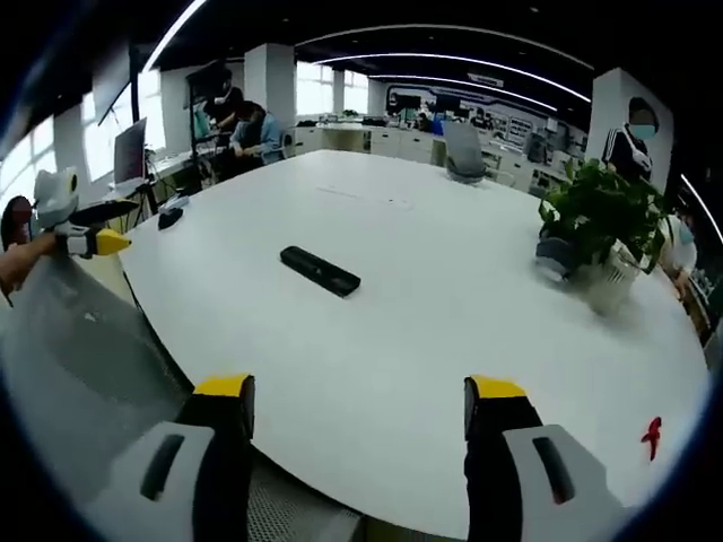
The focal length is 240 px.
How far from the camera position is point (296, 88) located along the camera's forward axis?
11.804ft

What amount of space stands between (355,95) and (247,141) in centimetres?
457.0

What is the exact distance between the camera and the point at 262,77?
2.84 metres

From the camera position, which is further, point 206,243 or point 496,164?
point 496,164

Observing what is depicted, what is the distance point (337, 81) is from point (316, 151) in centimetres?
501.3

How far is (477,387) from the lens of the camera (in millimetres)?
89

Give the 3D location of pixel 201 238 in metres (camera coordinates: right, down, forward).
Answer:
(-0.364, -0.076, 0.460)

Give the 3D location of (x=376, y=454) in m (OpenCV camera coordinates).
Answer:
(0.016, 0.167, 0.170)

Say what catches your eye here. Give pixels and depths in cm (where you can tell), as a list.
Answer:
- potted green plant [599,220]
- table [429,339]: 27.7 cm
- remote control [320,271]: 36.0 cm

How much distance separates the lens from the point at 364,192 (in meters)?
0.66

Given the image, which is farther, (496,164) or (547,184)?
(547,184)

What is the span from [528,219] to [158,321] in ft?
3.06

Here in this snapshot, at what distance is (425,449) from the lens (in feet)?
0.56

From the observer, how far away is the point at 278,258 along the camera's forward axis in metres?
0.40

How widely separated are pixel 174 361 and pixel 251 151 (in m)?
2.18

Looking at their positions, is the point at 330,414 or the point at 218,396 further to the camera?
the point at 330,414

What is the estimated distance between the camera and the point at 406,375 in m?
0.24

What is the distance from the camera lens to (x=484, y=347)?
0.862 ft
